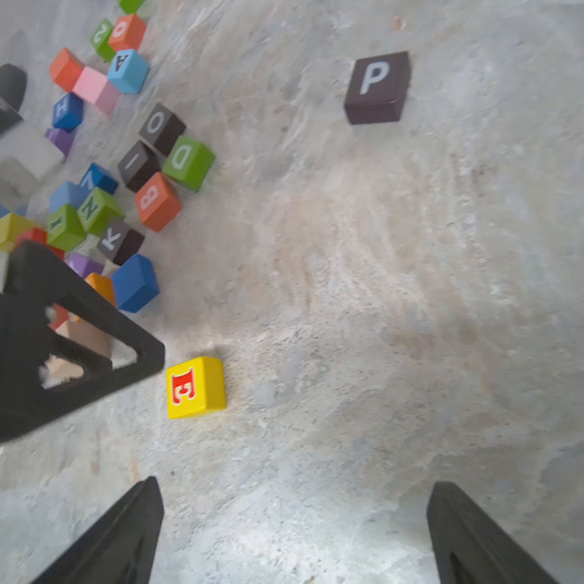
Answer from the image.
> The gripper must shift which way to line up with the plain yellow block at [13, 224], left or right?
Left.
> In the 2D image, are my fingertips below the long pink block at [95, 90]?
Yes.
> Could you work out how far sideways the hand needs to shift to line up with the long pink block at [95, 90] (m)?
0.20 meters left.
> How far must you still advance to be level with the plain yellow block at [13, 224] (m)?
Approximately 0.27 meters.
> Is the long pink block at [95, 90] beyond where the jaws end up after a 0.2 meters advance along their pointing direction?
Yes.
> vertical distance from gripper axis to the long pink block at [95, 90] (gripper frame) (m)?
0.13 meters up.
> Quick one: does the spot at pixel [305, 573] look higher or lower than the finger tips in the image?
Lower.
